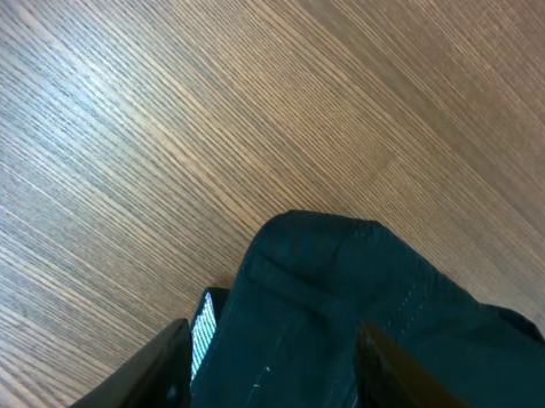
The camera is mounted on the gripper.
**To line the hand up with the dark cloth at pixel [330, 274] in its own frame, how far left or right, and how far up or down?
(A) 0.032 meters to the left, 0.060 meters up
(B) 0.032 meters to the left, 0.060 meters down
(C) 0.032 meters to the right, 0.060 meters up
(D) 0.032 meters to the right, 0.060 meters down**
D

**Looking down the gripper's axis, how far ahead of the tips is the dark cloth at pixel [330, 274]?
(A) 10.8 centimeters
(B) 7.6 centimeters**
A

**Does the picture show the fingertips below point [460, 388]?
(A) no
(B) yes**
A

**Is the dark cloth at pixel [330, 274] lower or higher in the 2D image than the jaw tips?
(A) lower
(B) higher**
B

